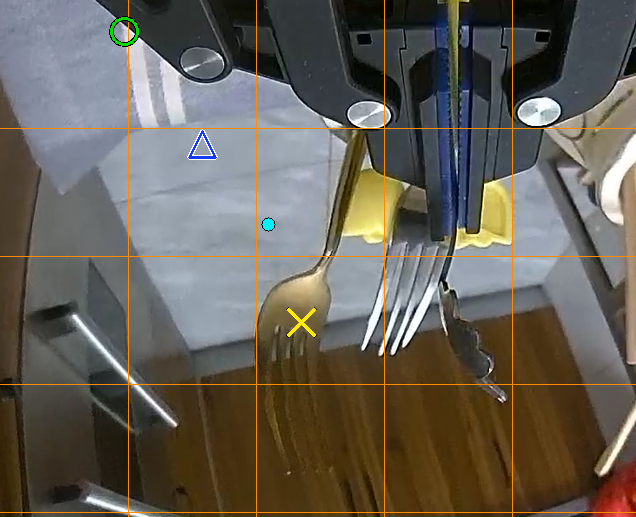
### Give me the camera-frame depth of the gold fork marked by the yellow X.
167 millimetres

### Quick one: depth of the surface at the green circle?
214 millimetres

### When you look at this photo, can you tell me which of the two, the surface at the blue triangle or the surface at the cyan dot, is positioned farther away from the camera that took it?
the surface at the cyan dot

